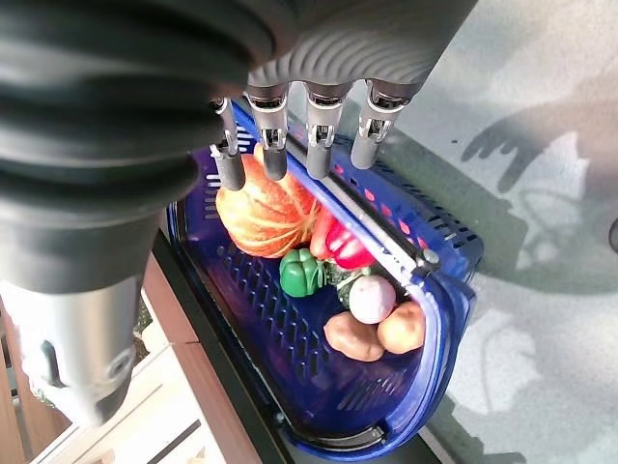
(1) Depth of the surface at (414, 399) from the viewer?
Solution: Approx. 25.8 centimetres.
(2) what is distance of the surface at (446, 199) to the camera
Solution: Approx. 55.4 centimetres.
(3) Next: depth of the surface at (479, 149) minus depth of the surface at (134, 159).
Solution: Approx. 45.5 centimetres.
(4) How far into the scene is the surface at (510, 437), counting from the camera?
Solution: Approx. 56.5 centimetres.
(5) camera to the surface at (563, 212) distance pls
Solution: Approx. 44.6 centimetres.
